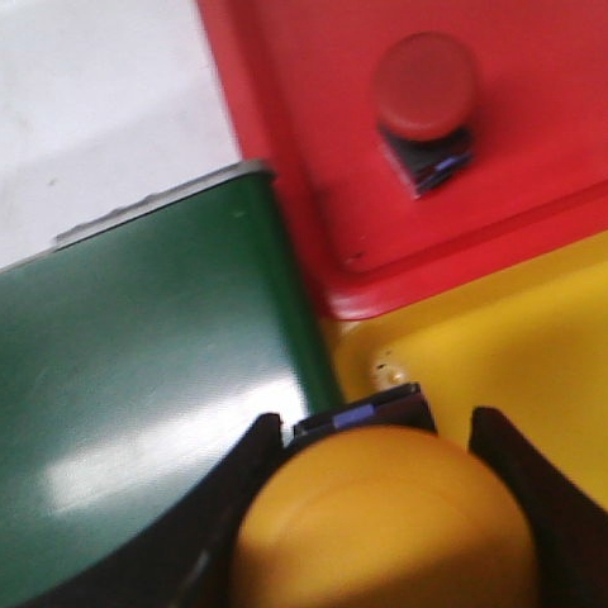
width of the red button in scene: 36 mm
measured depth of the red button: 222 mm
